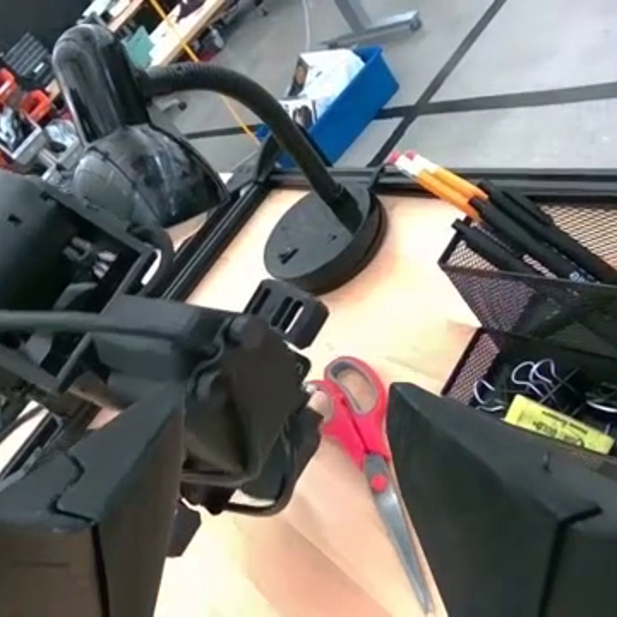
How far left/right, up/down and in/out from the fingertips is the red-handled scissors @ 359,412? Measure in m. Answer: 0.08 right, 0.15 down, 0.25 forward
